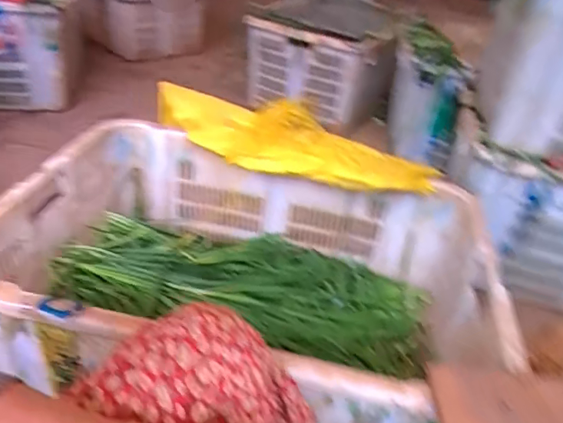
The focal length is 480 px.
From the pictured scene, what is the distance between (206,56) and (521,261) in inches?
65.51

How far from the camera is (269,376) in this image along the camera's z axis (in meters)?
0.447

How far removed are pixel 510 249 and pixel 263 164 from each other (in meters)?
0.635

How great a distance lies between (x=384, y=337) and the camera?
746mm

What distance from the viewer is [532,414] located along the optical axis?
1.434 feet

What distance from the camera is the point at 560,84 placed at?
2.881 feet

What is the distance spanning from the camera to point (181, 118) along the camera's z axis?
0.925 m

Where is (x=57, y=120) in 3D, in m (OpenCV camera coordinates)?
(-0.799, -0.324, 1.710)

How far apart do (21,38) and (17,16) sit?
0.245 feet

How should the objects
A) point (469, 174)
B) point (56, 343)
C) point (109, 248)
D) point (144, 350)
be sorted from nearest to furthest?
point (144, 350), point (56, 343), point (109, 248), point (469, 174)

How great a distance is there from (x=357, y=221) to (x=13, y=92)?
4.710 ft

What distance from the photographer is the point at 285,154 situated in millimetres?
822

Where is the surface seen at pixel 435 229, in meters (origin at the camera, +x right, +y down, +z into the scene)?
(0.277, 0.032, 0.865)

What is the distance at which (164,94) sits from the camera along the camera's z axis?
3.045 ft

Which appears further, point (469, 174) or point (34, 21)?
point (34, 21)

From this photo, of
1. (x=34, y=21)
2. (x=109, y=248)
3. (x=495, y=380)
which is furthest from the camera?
(x=34, y=21)

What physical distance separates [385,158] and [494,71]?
13.89 inches

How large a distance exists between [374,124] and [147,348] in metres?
1.599

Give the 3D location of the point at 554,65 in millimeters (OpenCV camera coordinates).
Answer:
(494, -264, 869)

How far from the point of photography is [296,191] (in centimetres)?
87.2

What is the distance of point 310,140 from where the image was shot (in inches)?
32.78

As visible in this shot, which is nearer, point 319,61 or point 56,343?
point 56,343

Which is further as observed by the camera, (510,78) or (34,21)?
(34,21)
